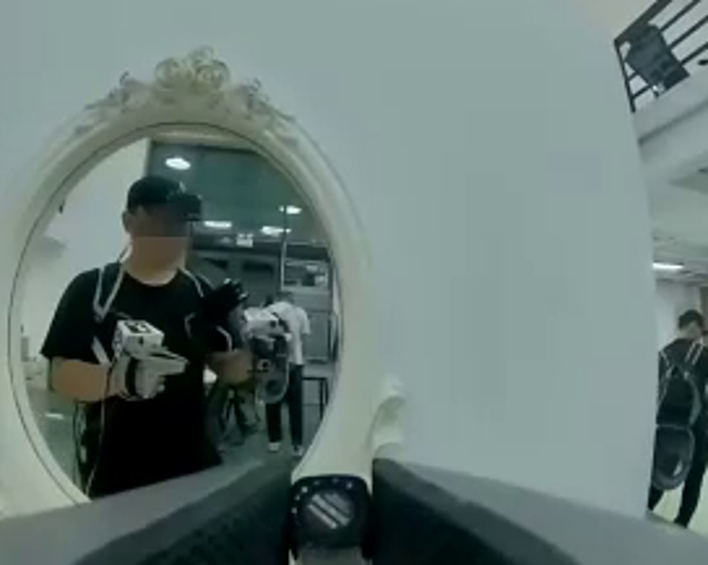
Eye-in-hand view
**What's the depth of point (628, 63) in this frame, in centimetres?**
269.6 cm

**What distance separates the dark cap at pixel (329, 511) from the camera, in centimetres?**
10.3 cm

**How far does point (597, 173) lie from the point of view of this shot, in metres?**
0.659 m

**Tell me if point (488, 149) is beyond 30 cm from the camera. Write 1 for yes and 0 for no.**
1

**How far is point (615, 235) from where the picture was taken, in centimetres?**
65.3 cm

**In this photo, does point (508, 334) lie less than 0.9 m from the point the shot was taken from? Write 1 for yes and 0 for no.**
1

